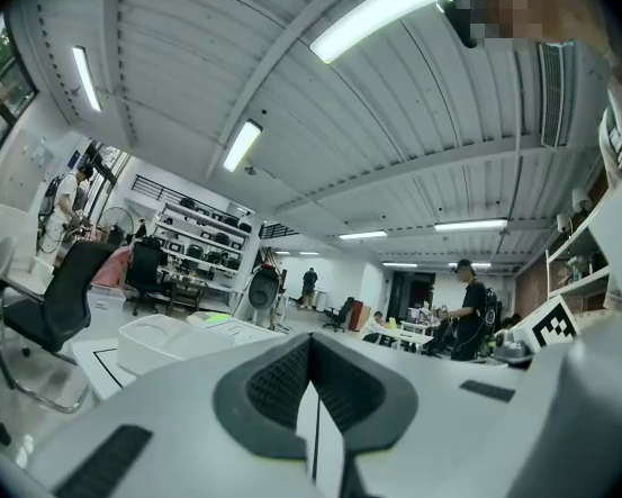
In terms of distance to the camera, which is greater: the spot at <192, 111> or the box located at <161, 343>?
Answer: The spot at <192, 111>
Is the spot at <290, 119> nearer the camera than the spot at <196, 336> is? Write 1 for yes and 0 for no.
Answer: 0
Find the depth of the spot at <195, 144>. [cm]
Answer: 229 cm
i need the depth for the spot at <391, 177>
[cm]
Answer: 209 cm
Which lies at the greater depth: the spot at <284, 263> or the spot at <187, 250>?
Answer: The spot at <284, 263>
